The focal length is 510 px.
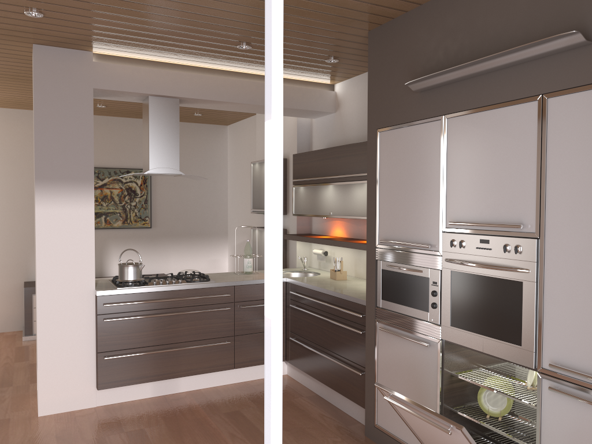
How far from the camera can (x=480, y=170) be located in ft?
8.44

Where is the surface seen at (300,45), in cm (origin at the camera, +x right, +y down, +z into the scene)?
(3, -127, 367)

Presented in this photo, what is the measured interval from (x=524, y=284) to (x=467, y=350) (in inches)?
28.7

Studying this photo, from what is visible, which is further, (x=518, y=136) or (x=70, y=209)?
(x=70, y=209)

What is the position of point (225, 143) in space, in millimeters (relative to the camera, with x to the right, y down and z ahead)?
(-1020, -1137, 7443)

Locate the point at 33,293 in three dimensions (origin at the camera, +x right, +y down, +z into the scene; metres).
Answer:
(-3.00, 0.82, 5.86)

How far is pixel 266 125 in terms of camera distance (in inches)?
32.4

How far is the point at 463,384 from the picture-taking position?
2902mm

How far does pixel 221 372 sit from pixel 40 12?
9.89 feet

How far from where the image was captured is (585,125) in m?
2.09

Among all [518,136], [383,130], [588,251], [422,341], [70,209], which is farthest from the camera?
[70,209]

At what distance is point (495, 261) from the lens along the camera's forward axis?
248 centimetres

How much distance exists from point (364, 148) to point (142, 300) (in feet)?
6.85

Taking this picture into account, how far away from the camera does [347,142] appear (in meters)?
4.69

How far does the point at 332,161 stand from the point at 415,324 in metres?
1.78

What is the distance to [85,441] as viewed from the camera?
3.36 m

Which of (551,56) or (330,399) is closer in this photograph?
(551,56)

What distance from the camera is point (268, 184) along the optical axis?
0.82 m

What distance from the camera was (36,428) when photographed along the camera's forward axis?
3566 millimetres

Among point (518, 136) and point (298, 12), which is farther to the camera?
point (298, 12)

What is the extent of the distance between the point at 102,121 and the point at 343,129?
3542 millimetres

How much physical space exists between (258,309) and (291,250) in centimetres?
107

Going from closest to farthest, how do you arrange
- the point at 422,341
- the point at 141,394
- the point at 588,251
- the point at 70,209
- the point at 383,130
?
the point at 588,251, the point at 422,341, the point at 383,130, the point at 70,209, the point at 141,394
